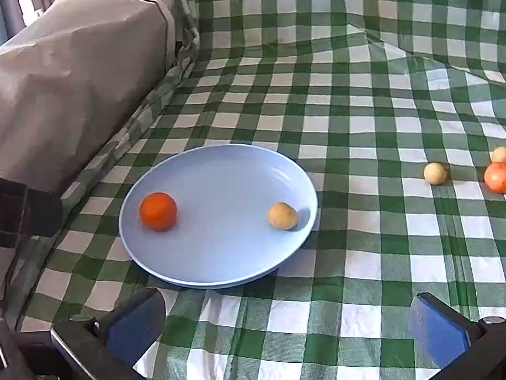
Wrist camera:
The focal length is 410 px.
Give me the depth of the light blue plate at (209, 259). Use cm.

37.8 cm

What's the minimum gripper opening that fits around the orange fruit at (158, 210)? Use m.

0.040 m

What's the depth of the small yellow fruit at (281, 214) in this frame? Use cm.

38.9 cm

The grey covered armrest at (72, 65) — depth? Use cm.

43.6 cm

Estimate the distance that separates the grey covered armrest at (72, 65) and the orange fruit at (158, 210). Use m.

0.223 m

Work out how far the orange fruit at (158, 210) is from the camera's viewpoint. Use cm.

39.5 cm

